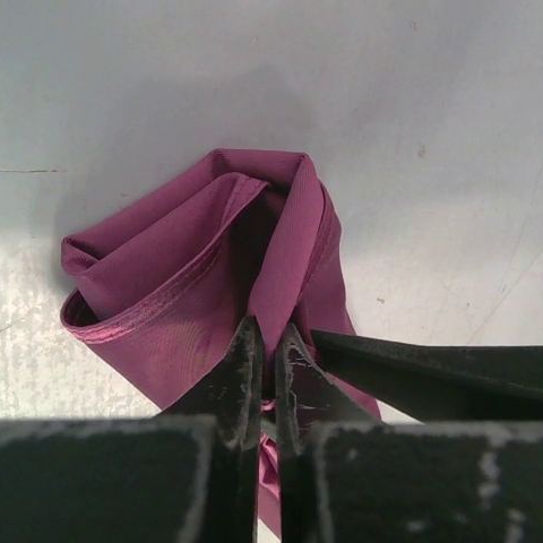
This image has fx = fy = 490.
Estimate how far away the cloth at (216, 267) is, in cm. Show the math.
Actual span ≈ 8.7 cm
Endpoints: (68, 327), (337, 220)
Span in the image = √((337 - 68)² + (327 - 220)²) = 289 px
Distance = focal length · actual span / span in the image = 490 · 8.7 / 289 = 14.8 cm
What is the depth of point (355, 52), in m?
0.170
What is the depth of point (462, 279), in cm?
28.9
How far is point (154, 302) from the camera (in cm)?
13.9
